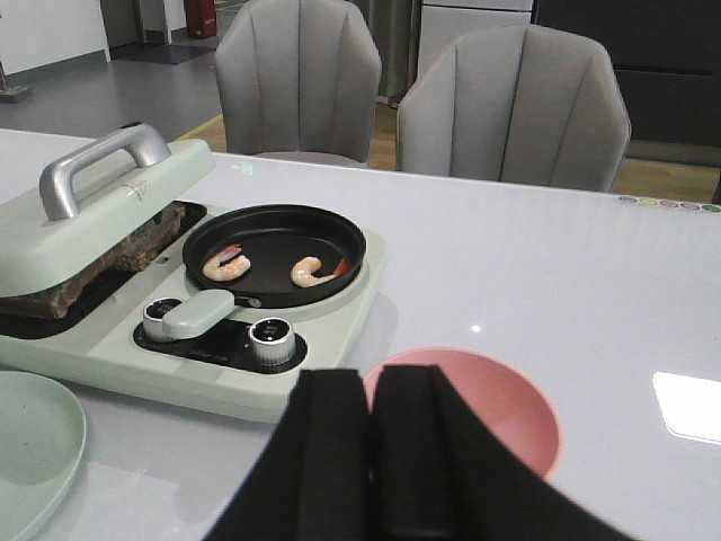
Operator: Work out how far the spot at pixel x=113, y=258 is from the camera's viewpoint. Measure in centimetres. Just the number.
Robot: 48.2
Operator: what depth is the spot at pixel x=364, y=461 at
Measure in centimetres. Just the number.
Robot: 8.5
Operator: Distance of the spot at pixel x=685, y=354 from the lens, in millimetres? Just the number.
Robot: 511
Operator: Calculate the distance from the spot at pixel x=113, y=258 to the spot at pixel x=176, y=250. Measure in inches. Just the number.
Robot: 2.4
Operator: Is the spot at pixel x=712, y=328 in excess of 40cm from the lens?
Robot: Yes
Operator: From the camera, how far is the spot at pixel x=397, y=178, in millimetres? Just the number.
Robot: 853
